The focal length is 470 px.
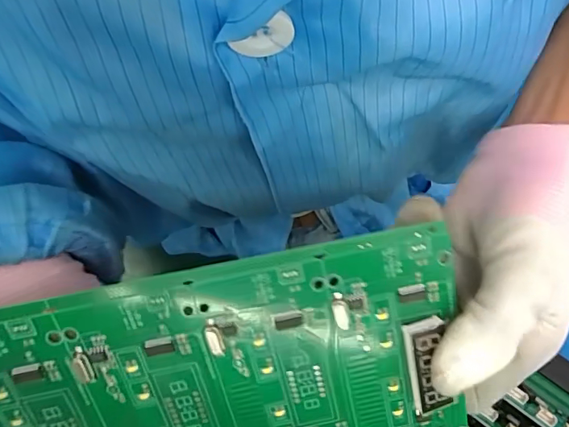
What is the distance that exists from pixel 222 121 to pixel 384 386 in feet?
0.40

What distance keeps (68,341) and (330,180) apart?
13.4 centimetres

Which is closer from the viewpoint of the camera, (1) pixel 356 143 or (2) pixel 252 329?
(2) pixel 252 329

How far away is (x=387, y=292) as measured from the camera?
6.33 inches

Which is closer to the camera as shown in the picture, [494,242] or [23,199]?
[494,242]

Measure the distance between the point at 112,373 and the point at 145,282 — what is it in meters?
0.04

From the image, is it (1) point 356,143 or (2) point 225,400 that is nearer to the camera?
(2) point 225,400

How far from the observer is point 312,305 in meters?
0.16

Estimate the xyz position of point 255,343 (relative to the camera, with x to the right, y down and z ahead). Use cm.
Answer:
(-1.0, 4.7, 16.6)

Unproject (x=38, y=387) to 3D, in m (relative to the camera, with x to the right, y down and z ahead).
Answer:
(-0.084, 0.062, 0.172)

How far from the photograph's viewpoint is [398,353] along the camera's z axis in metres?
0.17

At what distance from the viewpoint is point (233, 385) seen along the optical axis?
171 mm

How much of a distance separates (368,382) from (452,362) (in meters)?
0.04

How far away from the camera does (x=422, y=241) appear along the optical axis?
156 mm

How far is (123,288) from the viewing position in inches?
6.41

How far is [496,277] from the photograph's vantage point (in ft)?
0.50

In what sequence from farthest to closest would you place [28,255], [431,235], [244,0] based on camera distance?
[28,255], [431,235], [244,0]

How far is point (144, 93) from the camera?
7.58 inches

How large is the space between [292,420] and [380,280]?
0.07 meters

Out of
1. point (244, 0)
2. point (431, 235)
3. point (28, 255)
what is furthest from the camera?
point (28, 255)

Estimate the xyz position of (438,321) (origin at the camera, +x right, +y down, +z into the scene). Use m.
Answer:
(0.056, 0.039, 0.159)

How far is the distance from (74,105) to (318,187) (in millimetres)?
109

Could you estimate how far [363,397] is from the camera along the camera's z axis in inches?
6.75
